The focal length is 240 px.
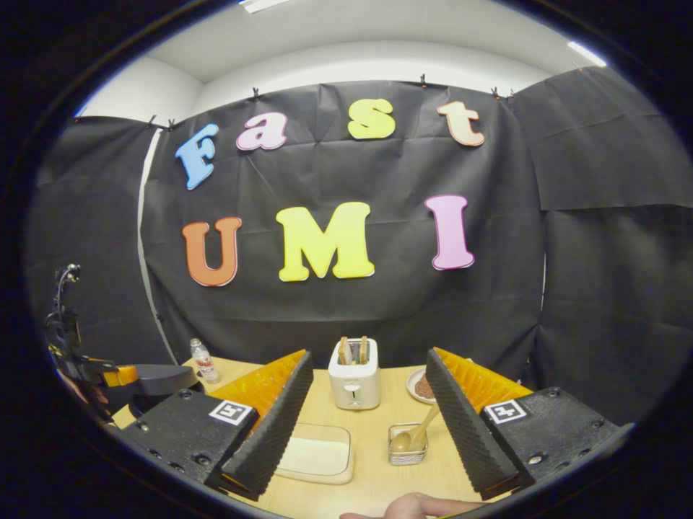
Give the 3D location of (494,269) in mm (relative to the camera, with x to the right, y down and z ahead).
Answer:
(603, 43, 810)

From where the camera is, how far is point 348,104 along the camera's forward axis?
33.34 inches

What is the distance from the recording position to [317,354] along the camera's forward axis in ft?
2.862

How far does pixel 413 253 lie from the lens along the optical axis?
0.843 metres

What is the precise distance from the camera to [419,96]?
83.7 centimetres

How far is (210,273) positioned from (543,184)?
1.566 metres

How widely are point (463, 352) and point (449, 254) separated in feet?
1.598

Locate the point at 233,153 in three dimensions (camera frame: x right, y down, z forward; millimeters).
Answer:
(-521, -544, 858)

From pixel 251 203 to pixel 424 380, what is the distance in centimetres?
97.2

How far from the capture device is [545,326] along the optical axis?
729 millimetres

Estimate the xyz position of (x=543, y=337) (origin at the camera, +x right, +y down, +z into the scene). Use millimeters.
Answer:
(908, 413, 725)

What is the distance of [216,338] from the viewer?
2.892ft

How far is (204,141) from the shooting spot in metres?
0.822

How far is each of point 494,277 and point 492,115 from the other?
94.3cm

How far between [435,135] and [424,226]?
0.495m

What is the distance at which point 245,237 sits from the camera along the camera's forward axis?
2.868ft

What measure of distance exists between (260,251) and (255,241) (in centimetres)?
4.8

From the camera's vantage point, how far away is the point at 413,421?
44.0 centimetres
